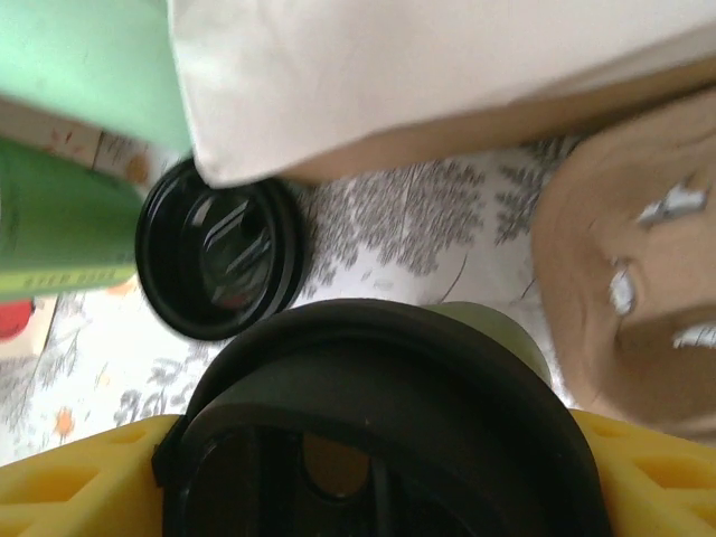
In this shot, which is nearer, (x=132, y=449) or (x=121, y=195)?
(x=132, y=449)

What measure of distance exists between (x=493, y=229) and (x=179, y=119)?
0.502 ft

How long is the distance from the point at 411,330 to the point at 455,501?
0.028m

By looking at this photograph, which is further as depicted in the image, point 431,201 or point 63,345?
point 63,345

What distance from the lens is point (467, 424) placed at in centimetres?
6.8

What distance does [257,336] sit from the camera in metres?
0.089

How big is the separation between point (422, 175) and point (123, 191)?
0.535ft

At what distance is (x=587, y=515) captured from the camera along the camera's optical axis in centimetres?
6.8

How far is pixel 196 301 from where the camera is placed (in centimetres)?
22.2

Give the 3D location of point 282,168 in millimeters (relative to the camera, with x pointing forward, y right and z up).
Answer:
(153, -28, 35)

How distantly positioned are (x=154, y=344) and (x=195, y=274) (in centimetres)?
6.8

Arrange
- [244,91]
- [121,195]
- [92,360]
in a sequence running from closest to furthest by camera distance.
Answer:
[244,91] < [121,195] < [92,360]

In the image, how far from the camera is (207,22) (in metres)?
0.158

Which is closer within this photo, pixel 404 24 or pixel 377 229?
pixel 404 24

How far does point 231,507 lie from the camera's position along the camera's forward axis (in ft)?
0.267

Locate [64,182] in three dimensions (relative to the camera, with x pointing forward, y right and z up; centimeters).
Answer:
(20.2, -13.9, 4.0)

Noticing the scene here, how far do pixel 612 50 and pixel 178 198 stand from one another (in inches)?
7.57

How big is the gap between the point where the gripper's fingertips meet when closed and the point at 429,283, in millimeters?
116

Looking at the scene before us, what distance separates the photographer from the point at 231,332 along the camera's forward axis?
20.2 centimetres

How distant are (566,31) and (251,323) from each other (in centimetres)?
16.8

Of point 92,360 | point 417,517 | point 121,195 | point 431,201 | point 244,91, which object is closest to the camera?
point 417,517

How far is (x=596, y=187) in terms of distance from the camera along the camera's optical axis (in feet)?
0.507

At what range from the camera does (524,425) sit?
0.233 ft

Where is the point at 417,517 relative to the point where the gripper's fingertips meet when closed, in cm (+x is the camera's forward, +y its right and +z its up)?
(-2.5, 0.8, -0.4)

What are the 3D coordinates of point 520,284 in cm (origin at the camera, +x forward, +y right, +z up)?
(18.7, 6.9, -0.7)

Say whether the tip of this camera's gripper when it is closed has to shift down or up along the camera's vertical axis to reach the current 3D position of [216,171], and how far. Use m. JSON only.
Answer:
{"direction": "up", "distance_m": 0.069}

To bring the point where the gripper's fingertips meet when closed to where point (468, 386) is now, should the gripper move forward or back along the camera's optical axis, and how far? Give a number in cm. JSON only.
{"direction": "back", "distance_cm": 1.8}
